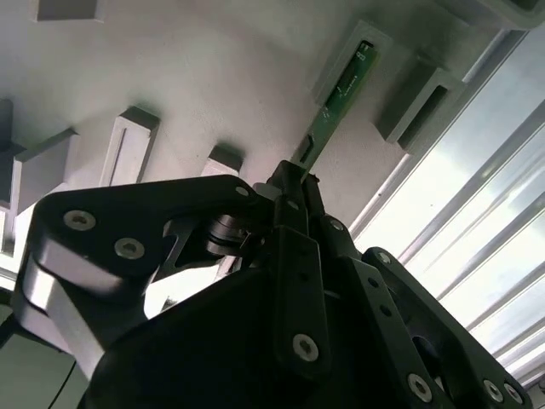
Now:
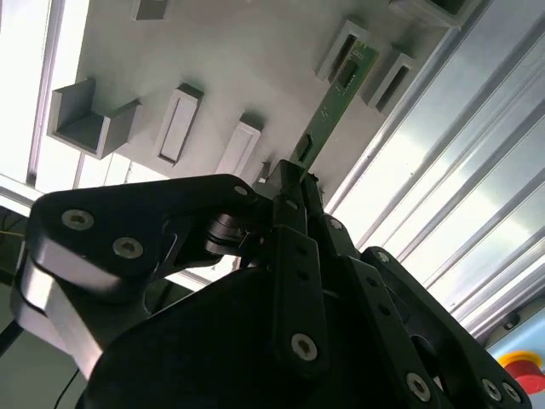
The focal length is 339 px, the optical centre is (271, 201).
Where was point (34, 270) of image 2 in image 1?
on the gripper
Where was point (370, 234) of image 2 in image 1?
hidden
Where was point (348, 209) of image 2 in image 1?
hidden
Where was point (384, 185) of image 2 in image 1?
[400, 231]
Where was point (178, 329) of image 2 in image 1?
on the gripper
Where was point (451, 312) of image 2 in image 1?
hidden
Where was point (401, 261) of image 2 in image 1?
hidden
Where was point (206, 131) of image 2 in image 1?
[167, 168]
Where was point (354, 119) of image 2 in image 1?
[364, 153]
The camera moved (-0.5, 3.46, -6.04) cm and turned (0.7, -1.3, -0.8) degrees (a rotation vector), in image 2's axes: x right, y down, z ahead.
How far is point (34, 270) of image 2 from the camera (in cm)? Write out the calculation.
Same point in image 1: it moves with the camera, so can't triangulate
Depth ~ 7.2 cm
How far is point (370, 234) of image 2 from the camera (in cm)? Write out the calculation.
Same point in image 1: hidden, so can't triangulate
Depth ~ 28.8 cm
